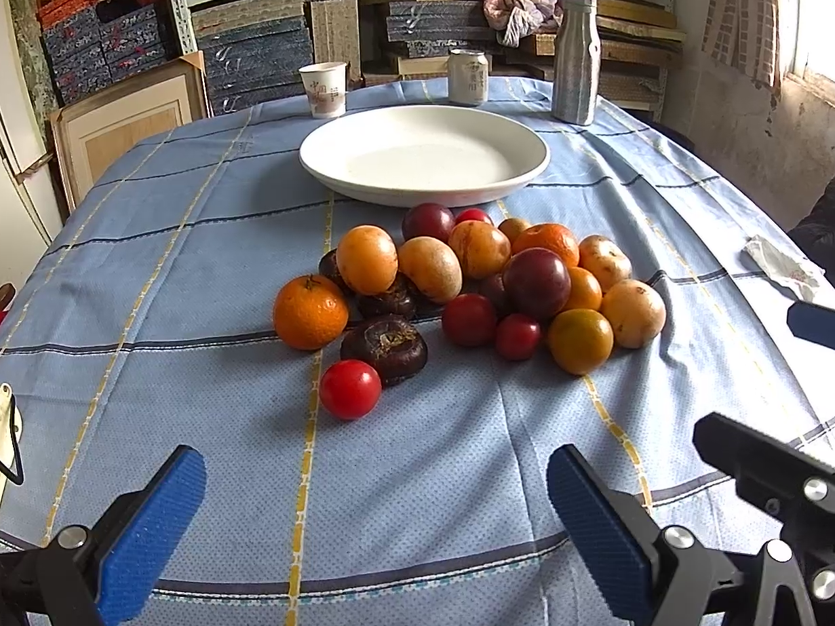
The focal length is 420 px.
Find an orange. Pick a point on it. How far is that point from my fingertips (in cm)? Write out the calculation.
Where the fingertips would meet: at (374, 442), depth: about 13.1 cm
Orange: at (311, 307), depth: about 23.7 cm
Ahead = object depth - fingertip depth = 23.7 - 13.1 = 10.6 cm
Right of the fingertips: about -3.6 cm
Down from the fingertips: about -5.0 cm
Straight-line distance = sqrt(ahead^2 + right^2 + down^2) = sqrt(10.6^2 + (-3.6)^2 + (-5.0)^2) = 12.3 cm
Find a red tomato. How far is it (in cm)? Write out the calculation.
Pixel: (348, 387)
Opposite edges: (328, 411), (371, 367)
Size in the image = sqrt((371 - 328)^2 + (411 - 367)^2) = 62 px
Physical size: about 3.1 cm
Depth = focal length * physical size / size in the image = 420 * 3.1 / 62 = 21.0 cm
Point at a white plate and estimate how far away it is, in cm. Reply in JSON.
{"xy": [409, 154], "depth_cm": 44.2}
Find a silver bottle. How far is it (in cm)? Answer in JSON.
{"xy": [578, 41], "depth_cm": 44.0}
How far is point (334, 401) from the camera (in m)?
0.204
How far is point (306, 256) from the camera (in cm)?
32.7
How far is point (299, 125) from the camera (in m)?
0.577
